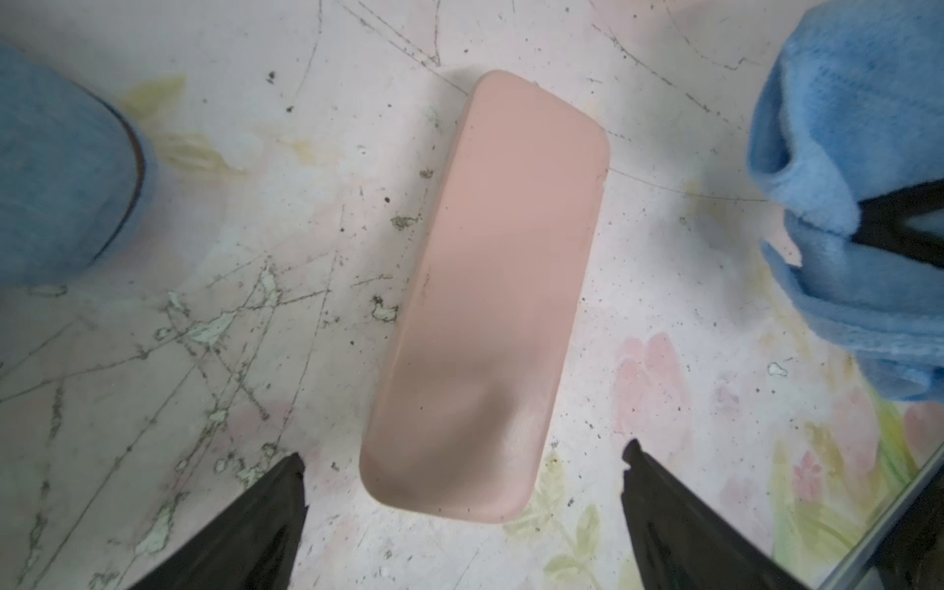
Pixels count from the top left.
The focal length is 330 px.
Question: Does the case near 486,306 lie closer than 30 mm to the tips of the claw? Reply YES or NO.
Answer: NO.

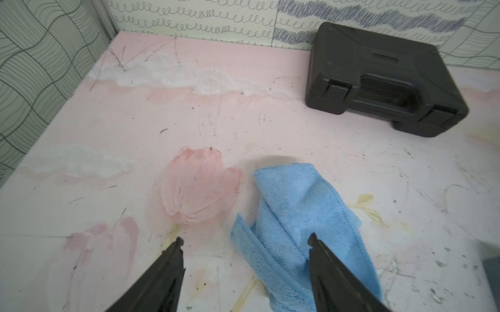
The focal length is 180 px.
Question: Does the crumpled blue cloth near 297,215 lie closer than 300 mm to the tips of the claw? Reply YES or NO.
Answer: YES.

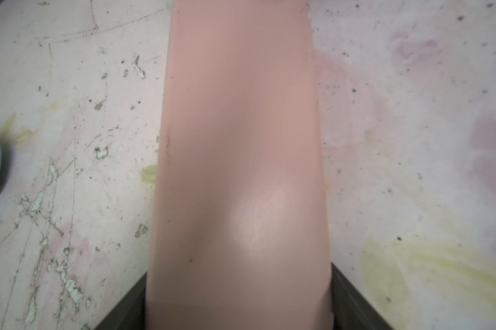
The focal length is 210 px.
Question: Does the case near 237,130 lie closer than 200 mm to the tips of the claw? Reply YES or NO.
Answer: YES.

